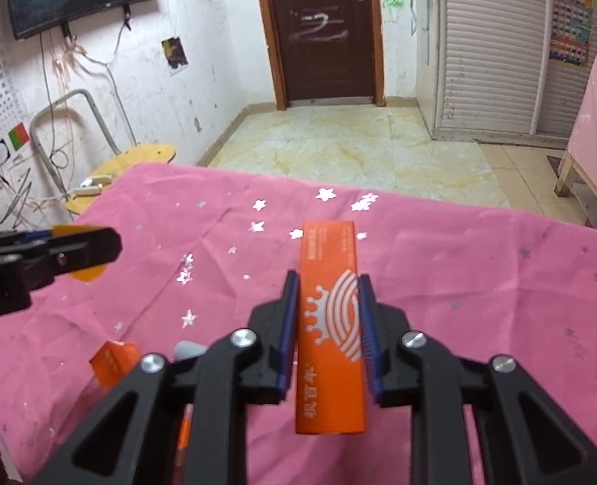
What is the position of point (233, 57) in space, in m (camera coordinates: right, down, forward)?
(-0.570, -1.502, 2.087)

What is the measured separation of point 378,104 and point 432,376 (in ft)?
8.092

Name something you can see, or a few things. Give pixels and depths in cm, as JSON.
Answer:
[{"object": "long orange carton", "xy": [331, 328], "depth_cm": 10.5}]

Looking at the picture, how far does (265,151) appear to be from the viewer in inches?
75.27

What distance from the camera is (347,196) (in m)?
0.262

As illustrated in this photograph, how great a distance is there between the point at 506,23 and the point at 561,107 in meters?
0.756

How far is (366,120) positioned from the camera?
6.639 ft

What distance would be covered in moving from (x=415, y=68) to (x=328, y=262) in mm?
2394

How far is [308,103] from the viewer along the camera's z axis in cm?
234.4

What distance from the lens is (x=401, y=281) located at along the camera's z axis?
0.193 meters

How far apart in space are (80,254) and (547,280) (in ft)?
0.951

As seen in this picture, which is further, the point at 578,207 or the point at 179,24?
the point at 179,24

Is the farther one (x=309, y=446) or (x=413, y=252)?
(x=413, y=252)

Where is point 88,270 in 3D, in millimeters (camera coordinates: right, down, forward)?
(-116, 19, 134)

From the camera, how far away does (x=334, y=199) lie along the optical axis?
26.1cm

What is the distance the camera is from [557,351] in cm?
12.7

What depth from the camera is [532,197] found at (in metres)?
1.208

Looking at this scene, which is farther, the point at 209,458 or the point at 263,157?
the point at 263,157
